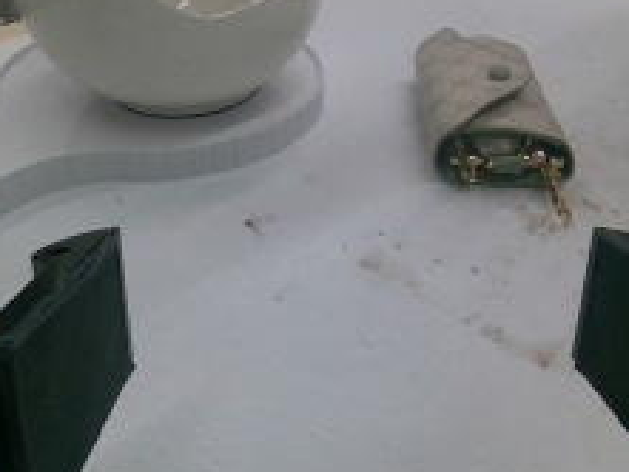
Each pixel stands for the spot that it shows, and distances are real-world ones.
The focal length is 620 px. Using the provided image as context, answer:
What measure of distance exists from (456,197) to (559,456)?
4.97 inches

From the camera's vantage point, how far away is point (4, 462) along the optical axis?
0.223 feet

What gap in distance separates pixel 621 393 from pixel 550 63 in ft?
1.129

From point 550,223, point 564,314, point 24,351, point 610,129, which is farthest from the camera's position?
point 610,129

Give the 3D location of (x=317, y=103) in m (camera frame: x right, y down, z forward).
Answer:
(0.001, -0.068, 0.320)

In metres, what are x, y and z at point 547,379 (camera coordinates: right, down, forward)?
(0.072, 0.045, 0.192)

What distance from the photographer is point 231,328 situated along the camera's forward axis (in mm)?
202

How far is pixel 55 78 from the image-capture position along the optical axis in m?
0.315

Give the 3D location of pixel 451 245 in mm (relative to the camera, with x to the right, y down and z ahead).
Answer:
(53, 4, 243)

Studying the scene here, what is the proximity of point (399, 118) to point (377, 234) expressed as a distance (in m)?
0.104

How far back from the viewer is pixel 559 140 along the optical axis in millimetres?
270

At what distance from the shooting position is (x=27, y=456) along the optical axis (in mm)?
69

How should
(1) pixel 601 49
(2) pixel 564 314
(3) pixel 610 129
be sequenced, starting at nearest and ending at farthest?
(2) pixel 564 314 < (3) pixel 610 129 < (1) pixel 601 49

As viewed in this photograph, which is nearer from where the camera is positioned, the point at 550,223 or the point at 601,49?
the point at 550,223

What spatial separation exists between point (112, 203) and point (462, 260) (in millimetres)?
142

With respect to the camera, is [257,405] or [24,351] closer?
[24,351]

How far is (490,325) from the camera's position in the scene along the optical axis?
0.685ft

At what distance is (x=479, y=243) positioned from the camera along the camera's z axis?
0.245m

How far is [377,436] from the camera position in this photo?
17.2 cm

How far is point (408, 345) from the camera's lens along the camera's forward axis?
200mm

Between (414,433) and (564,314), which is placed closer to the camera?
(414,433)

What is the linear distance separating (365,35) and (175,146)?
0.205m

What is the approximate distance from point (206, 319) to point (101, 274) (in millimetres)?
114
